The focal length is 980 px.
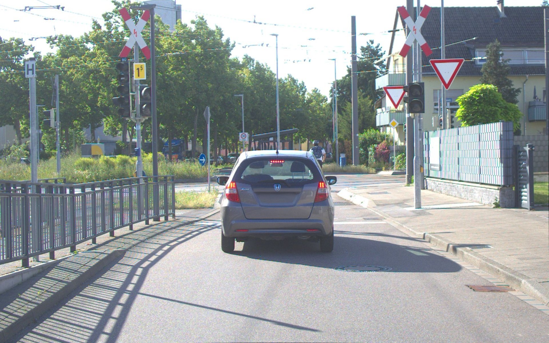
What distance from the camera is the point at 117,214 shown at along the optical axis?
16.6 meters

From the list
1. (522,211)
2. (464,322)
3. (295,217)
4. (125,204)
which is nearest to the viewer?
(464,322)

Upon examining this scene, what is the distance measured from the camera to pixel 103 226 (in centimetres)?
1548

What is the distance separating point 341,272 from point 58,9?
696 inches

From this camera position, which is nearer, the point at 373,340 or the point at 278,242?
the point at 373,340

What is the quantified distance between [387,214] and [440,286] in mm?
12206

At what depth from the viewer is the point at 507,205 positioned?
21.9m

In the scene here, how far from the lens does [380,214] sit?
23.3 metres

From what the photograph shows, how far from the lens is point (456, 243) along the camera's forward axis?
600 inches

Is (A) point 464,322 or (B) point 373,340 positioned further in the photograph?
(A) point 464,322

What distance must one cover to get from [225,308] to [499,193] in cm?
1446

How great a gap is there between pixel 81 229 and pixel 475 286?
5.84 m

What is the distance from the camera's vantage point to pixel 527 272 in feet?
37.7

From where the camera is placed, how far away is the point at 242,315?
29.7 feet

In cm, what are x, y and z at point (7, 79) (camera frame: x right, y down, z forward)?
(-2103, -695, 7752)

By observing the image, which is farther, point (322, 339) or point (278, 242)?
point (278, 242)

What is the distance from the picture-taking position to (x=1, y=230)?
977 cm

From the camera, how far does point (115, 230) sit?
16.4 m

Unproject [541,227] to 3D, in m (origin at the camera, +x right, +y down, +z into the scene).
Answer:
(4.60, 1.01, 16.74)

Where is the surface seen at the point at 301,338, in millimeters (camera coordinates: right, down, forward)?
(239, 1401, 8077)

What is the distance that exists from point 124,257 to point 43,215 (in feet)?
7.40

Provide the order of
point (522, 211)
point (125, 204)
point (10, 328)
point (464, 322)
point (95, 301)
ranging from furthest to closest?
point (522, 211), point (125, 204), point (95, 301), point (464, 322), point (10, 328)

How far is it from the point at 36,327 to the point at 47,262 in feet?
12.5
